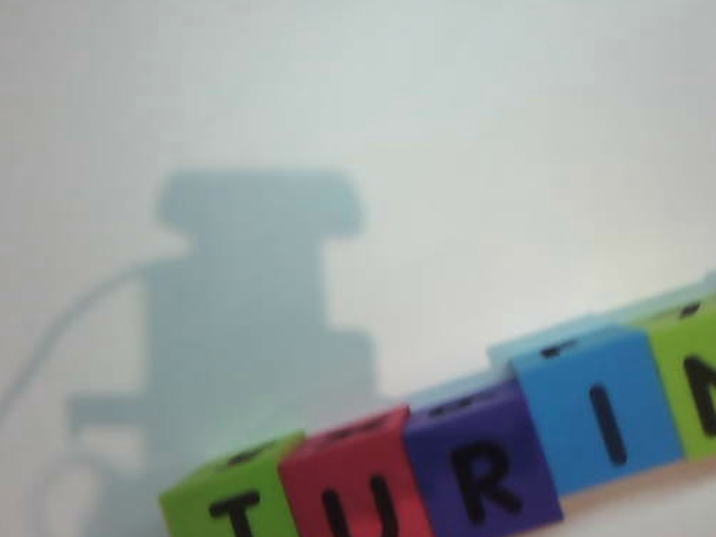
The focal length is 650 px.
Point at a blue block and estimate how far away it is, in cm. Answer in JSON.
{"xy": [593, 391], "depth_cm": 24.9}
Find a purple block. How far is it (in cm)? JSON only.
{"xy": [486, 484], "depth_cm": 25.3}
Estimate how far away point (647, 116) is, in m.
0.291
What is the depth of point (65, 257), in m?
0.313
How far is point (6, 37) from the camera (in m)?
0.309
